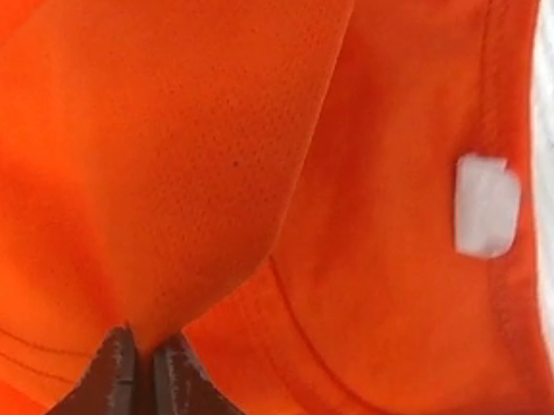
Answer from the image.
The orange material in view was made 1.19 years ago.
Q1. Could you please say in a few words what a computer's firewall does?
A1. Filters network traffic

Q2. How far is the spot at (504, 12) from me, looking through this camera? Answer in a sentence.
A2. As far as I can tell, the spot at (504, 12) is 210 mm from the camera.

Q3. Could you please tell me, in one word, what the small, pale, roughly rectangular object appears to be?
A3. Tag

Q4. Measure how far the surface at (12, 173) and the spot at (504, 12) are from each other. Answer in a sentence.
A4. The distance of the surface at (12, 173) from the spot at (504, 12) is about 139 mm.

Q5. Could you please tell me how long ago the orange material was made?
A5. The orange material was made 1.19 years ago.

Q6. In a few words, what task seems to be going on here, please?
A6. Handling or folding cloth

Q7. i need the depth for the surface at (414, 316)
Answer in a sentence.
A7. From the lens, the surface at (414, 316) is about 228 mm away.

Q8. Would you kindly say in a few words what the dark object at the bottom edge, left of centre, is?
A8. The gripper's fingertips

